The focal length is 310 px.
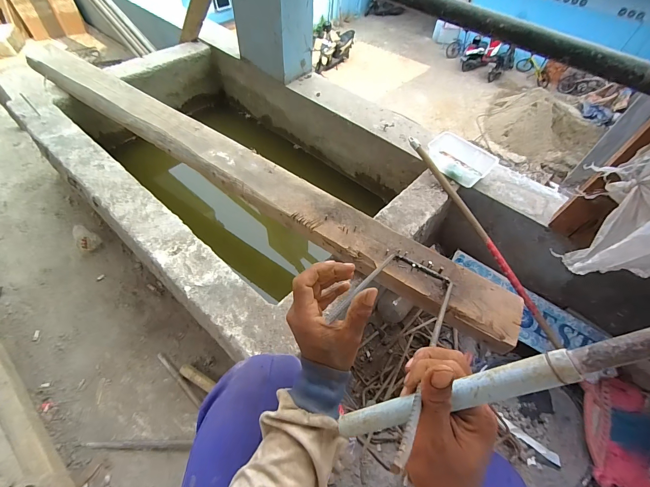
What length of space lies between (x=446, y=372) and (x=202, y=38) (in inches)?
58.64

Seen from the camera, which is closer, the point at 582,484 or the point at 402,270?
the point at 402,270

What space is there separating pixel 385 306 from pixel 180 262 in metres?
0.56

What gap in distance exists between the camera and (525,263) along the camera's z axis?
0.88 meters

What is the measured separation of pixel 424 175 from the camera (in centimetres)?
85.4

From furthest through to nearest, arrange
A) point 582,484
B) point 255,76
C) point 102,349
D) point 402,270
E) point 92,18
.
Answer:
point 92,18, point 255,76, point 102,349, point 582,484, point 402,270

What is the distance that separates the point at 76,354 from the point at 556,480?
1199mm

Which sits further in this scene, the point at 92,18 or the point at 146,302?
the point at 92,18

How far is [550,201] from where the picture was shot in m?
0.81

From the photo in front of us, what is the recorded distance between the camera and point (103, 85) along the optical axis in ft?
3.07

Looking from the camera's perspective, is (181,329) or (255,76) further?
(255,76)

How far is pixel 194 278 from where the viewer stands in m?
0.64

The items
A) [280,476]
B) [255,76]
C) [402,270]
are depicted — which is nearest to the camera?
[280,476]

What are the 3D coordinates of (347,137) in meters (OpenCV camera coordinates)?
(0.075, -0.348, 1.030)

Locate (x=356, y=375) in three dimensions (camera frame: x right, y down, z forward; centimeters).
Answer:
(8.4, 34.8, 82.6)

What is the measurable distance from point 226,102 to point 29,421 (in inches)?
48.35

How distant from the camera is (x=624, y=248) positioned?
46.2 centimetres

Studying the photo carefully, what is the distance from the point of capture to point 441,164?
84.3cm

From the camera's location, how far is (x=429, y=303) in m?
0.58

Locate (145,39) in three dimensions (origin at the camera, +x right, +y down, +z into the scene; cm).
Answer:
(-82.6, -93.9, 143.9)

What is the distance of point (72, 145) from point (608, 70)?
1245 mm

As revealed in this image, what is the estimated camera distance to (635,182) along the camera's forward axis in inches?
19.58

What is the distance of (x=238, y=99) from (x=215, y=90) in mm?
125
